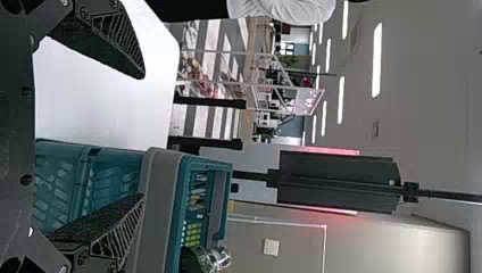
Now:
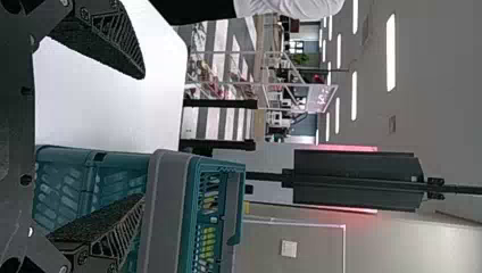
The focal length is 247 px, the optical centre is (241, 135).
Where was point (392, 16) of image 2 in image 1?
[380, 25]
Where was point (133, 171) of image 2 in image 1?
[127, 167]
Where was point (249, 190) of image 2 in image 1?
[235, 189]
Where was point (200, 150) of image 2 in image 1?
[187, 148]
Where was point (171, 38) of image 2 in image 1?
[164, 37]
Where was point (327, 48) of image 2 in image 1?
[317, 51]
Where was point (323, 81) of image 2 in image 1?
[311, 84]
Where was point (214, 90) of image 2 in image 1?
[203, 88]
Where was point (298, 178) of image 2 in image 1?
[282, 178]
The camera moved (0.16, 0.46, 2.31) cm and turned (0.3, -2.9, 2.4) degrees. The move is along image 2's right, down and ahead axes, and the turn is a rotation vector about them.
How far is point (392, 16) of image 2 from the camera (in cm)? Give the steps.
In image 1: (380, 25)
Lens distortion: small
Without the rotation = (380, 25) rotated by (-0.3, 2.9, -2.4) degrees = (392, 17)
Parallax in y = 17 - 16 = 1 px, too small to triangulate
Depth by eye ≈ 407.6 cm
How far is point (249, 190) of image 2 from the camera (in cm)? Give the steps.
In image 1: (235, 189)
Lens distortion: small
Without the rotation = (235, 189) rotated by (-0.3, 2.9, -2.4) degrees = (250, 190)
Parallax in x = 250 - 249 = 1 px, too small to triangulate
Depth by eye ≈ 176.3 cm
